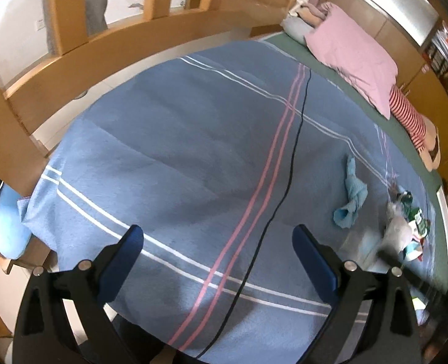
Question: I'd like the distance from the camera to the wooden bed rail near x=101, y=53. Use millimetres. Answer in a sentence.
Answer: The distance from the camera to the wooden bed rail near x=101, y=53 is 160 mm.

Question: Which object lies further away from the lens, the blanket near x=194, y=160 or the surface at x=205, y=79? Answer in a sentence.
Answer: Between the blanket near x=194, y=160 and the surface at x=205, y=79, the one lying at greater depth is the surface at x=205, y=79.

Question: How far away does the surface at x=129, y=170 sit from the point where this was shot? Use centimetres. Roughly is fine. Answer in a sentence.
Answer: The surface at x=129, y=170 sits 18 cm from the camera.

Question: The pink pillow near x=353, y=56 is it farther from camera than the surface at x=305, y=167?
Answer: Yep.

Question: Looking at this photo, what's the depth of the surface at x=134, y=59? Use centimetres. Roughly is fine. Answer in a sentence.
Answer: The range from the camera to the surface at x=134, y=59 is 22 cm.

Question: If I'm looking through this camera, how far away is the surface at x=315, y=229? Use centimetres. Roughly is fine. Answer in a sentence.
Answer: The depth of the surface at x=315, y=229 is 22 cm.

